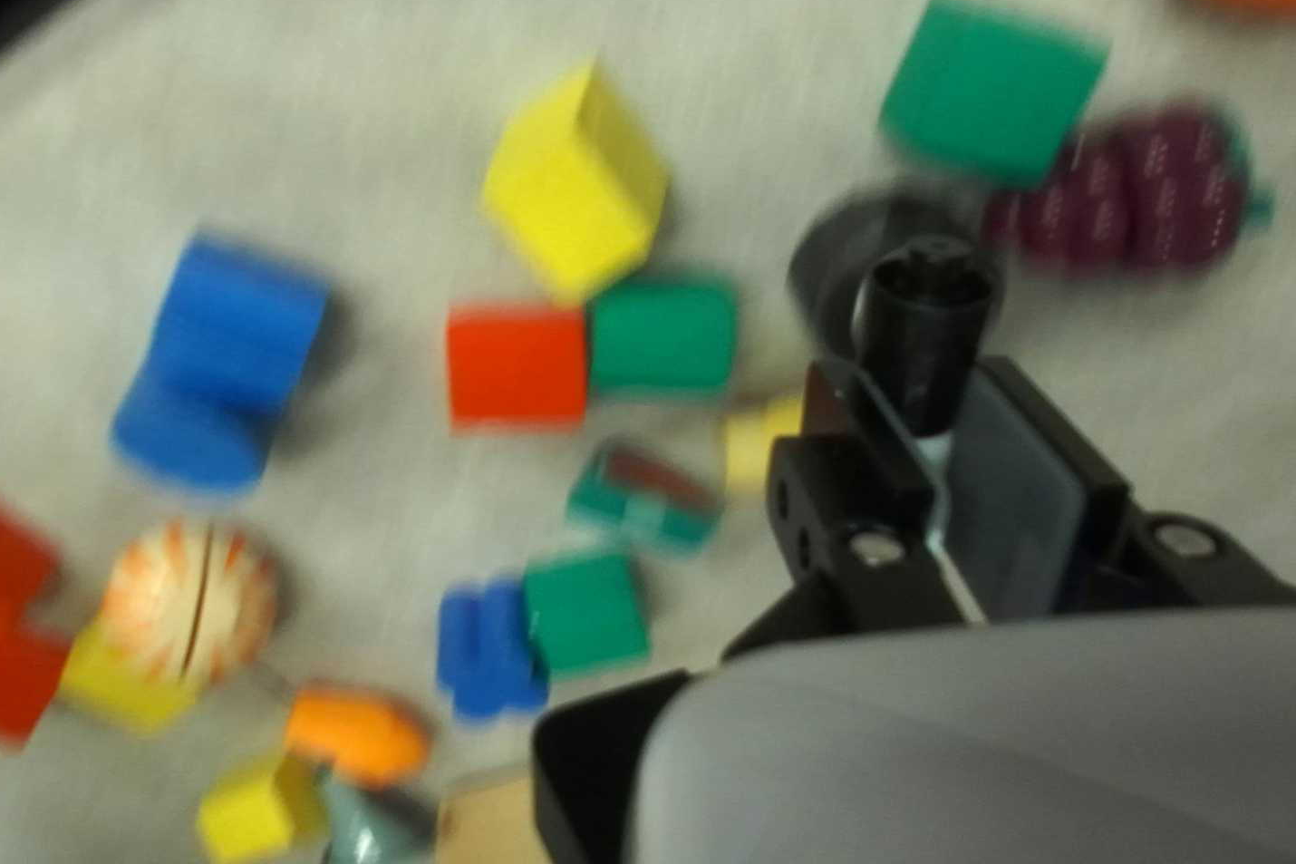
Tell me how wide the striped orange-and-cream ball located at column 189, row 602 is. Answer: 5.3 cm
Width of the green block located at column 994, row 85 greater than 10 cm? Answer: No
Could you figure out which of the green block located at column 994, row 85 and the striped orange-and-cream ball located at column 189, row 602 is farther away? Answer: The striped orange-and-cream ball
